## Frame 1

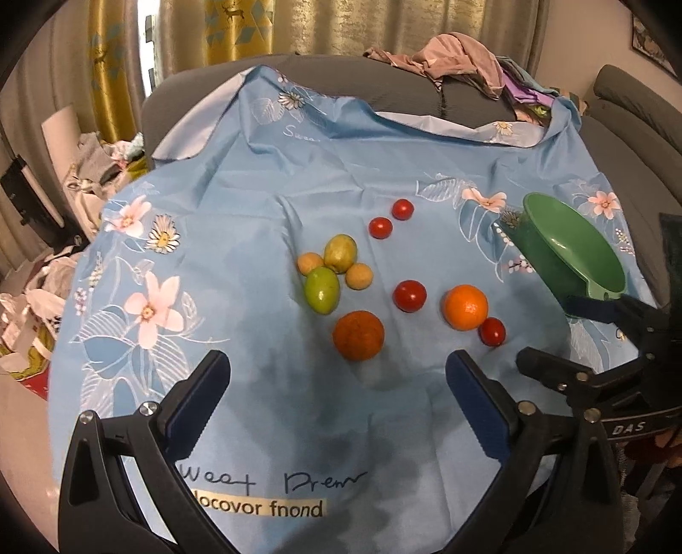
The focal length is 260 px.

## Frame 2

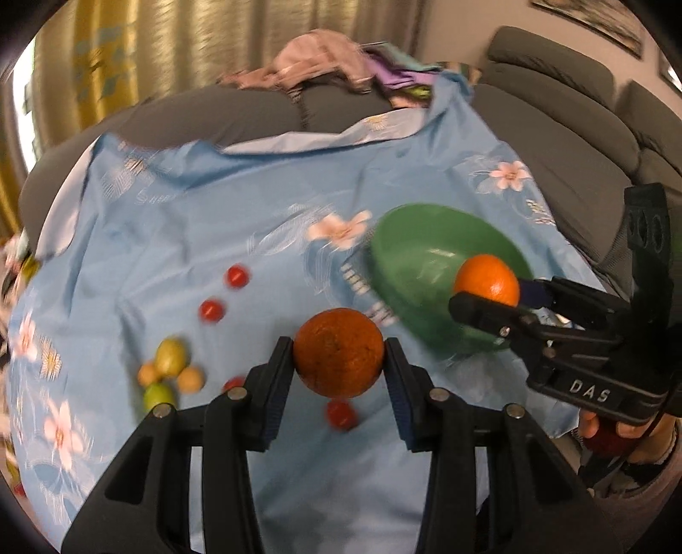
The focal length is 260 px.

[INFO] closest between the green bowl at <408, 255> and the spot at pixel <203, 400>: the spot at pixel <203, 400>
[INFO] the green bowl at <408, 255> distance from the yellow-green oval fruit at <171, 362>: 31.6 cm
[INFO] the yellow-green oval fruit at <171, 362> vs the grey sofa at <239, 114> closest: the yellow-green oval fruit
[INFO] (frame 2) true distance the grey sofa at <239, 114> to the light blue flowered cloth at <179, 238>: 33.0 cm
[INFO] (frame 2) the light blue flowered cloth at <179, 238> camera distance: 32.7 cm
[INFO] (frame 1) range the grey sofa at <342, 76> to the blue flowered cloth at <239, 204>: 42.5 cm
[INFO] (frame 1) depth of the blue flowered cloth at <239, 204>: 30.4 cm
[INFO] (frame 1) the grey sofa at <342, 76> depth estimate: 46.9 cm
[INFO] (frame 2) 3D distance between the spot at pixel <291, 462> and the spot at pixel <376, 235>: 23.7 cm
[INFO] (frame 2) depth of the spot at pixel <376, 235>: 27.3 cm
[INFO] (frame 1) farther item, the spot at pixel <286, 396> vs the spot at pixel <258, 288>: the spot at pixel <258, 288>
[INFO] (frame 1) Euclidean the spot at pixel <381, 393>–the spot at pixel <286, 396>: 7.4 cm
